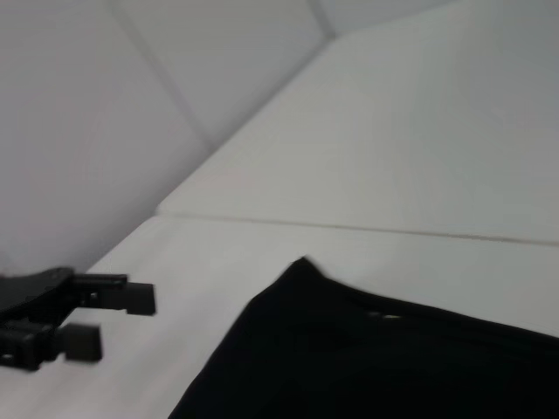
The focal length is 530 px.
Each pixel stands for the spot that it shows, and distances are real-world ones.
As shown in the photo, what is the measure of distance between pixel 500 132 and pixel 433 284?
0.695 ft

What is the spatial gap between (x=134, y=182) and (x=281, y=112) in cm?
28.1

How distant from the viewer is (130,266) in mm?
727

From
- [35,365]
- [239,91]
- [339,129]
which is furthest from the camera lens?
[239,91]

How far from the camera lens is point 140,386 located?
0.50 m

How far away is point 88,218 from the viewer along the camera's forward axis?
0.84m

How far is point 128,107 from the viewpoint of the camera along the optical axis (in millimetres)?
865

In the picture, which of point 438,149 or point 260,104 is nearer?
point 438,149

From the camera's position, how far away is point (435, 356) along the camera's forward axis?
360 millimetres

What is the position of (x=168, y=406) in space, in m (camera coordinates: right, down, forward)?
(-0.099, 0.166, 0.453)

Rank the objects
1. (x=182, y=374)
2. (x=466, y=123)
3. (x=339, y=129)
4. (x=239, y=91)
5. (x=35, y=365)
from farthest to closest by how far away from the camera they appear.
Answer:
(x=239, y=91), (x=339, y=129), (x=466, y=123), (x=182, y=374), (x=35, y=365)

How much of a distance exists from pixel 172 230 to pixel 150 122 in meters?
0.23

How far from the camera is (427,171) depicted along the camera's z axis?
1.811 feet

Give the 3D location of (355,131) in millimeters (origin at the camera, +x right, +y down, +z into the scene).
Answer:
(96, -109, 721)

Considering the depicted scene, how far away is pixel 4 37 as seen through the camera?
29.16 inches

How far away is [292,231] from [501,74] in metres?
0.32

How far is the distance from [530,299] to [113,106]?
693mm

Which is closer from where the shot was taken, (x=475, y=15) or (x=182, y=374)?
(x=182, y=374)

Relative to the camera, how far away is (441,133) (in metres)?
0.60

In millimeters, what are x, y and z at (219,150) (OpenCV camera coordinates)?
(-116, -108, 941)

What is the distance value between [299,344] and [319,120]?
454mm

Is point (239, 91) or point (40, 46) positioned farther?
point (239, 91)

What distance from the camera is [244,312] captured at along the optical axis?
0.51 m
